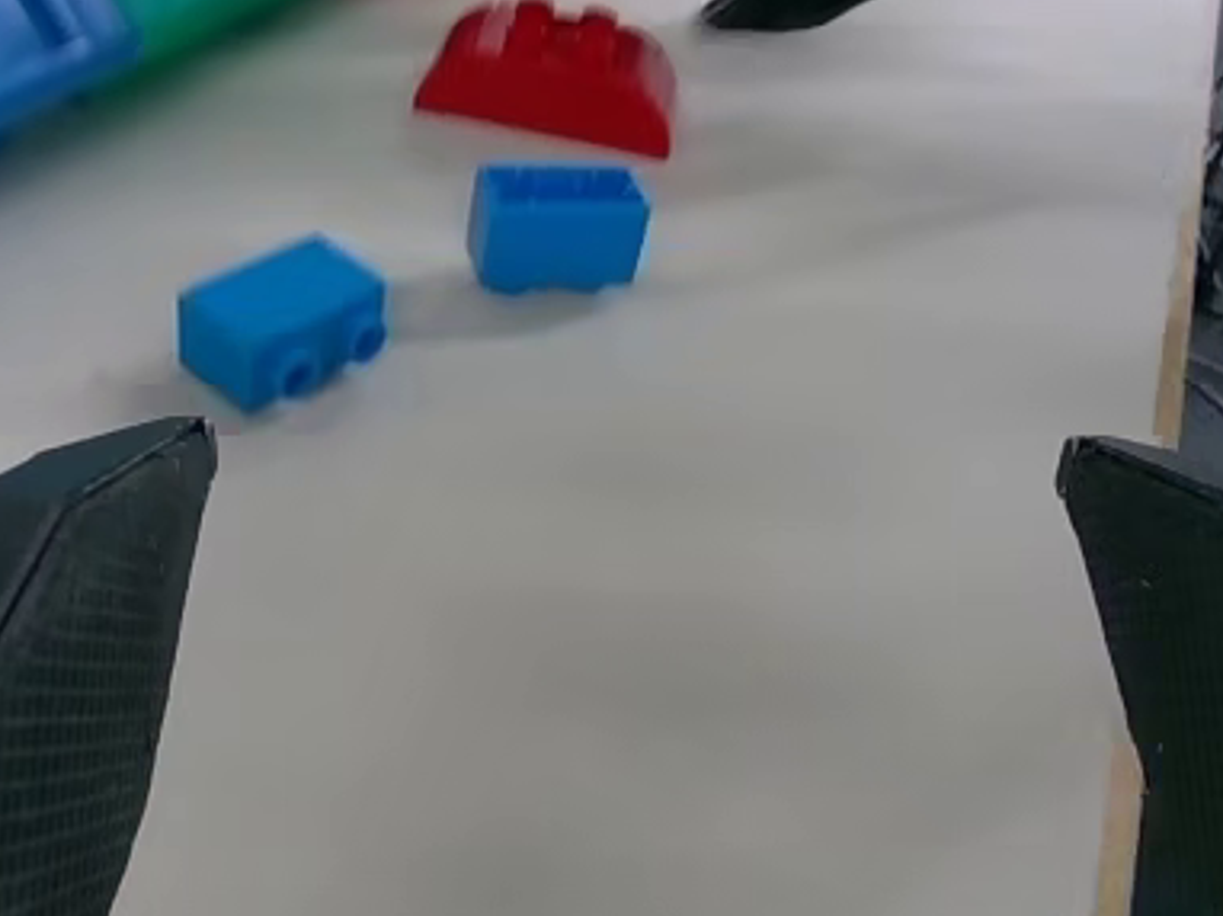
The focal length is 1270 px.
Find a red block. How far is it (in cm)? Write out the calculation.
Location: (587, 78)
Edges: (442, 46), (674, 93)
Apparent size = √((674 − 442)² + (93 − 46)²) = 237 px
Real size ≈ 5.5 cm
Distance from the camera = focal length × real size ÷ apparent size = 1270 × 5.5 ÷ 237 = 29.5 cm
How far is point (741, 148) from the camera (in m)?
0.296
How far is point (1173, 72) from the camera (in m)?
0.364
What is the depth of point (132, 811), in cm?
8.3
